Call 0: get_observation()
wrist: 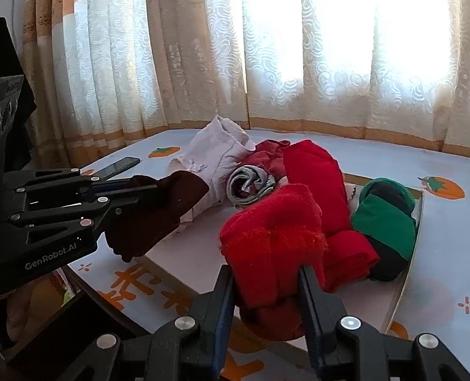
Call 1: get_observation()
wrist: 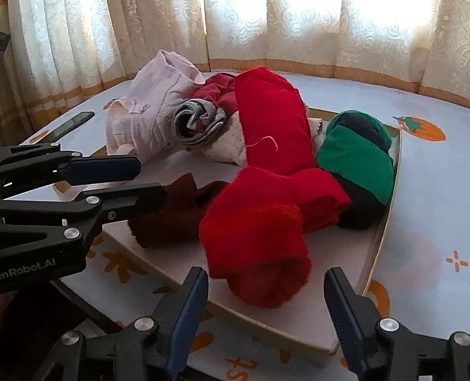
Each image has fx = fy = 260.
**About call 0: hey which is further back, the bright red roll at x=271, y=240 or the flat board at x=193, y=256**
The flat board, by depth.

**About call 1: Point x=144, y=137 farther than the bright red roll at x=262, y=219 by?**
13.3 centimetres, approximately.

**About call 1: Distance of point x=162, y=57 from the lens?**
Somewhere near 23.7 centimetres.

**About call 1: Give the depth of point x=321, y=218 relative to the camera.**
Depth: 15.8 centimetres.

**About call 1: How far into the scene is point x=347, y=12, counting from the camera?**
Roughly 39.0 centimetres.

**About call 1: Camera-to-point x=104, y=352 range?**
It's roughly 6.3 centimetres from the lens.

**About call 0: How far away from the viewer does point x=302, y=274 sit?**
About 9.6 centimetres from the camera.

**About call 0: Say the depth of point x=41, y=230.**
Depth: 11.6 centimetres.

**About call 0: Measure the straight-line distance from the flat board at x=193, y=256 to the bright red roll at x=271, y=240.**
18.6 centimetres

